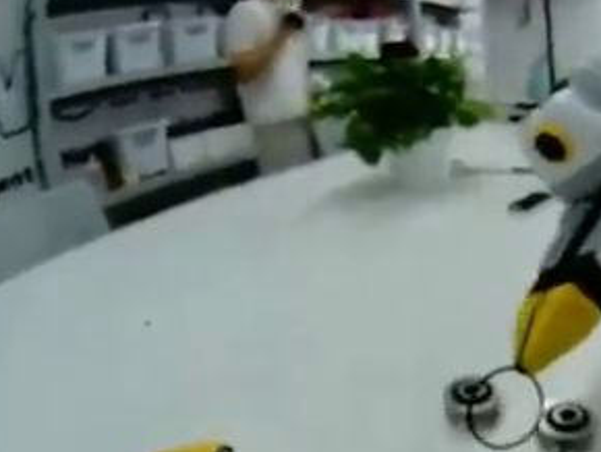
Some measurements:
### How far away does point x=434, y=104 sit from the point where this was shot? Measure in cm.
81.3

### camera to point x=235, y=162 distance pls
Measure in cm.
266.4

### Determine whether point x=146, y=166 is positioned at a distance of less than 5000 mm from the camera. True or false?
True

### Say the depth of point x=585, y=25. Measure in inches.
159.3

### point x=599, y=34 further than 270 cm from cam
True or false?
True

